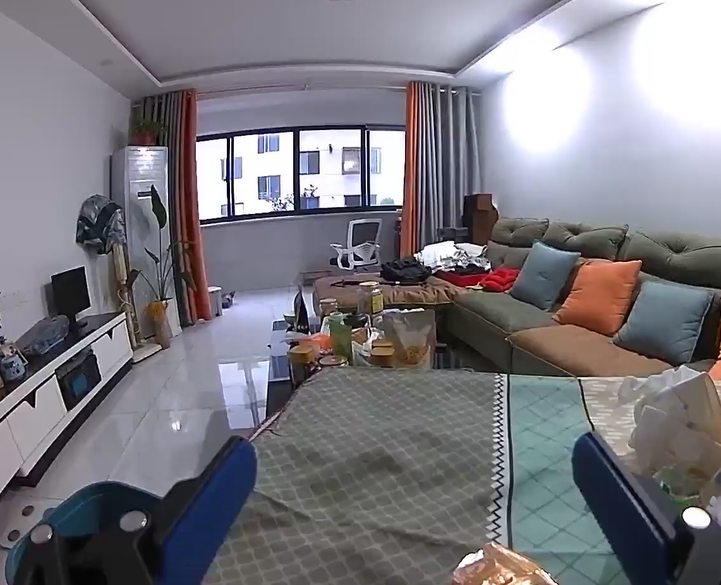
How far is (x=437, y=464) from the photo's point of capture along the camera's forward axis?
27.4 centimetres

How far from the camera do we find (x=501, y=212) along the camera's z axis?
348.9 centimetres

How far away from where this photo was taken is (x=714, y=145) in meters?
1.240

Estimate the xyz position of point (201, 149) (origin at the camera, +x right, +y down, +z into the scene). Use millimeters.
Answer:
(-1945, -1732, 4197)

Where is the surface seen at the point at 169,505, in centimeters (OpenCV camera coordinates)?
(-4.4, 4.4, 6.8)

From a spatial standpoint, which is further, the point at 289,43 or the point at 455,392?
the point at 289,43

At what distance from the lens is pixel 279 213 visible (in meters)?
4.567

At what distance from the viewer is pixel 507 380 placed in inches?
15.59

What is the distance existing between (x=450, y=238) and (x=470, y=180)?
73.3 cm

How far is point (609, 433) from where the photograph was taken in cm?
28.7

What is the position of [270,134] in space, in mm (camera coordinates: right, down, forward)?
(-1114, -1893, 4313)

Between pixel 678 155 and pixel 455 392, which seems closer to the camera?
pixel 455 392

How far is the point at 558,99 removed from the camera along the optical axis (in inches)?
97.79

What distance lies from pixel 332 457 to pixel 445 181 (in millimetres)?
3801

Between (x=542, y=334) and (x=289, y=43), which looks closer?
(x=542, y=334)

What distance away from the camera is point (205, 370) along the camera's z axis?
241.8 cm

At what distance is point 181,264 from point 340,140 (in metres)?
2.390

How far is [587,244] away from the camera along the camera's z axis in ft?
6.509

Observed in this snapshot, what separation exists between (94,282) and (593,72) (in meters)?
3.978

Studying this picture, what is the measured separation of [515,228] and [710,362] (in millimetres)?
1982

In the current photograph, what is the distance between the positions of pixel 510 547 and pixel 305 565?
12.4cm

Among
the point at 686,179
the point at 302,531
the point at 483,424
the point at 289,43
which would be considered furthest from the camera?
the point at 289,43

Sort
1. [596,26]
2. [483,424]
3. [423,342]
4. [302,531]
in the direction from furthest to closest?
1. [596,26]
2. [423,342]
3. [483,424]
4. [302,531]
